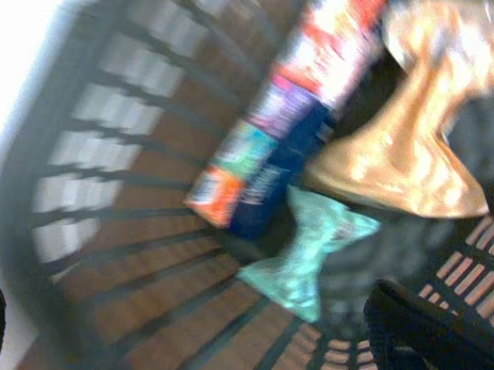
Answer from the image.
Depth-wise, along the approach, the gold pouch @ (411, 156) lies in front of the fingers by 0.20 metres.
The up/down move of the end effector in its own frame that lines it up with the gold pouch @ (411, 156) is 0.04 metres down.
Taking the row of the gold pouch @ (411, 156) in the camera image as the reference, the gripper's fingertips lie below it.
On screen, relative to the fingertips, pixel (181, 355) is lower.
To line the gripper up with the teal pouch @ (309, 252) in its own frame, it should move 0.11 metres to the right and 0.15 metres down.
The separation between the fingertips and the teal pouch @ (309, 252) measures 0.28 metres.
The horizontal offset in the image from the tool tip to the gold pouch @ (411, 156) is 0.18 metres to the right.
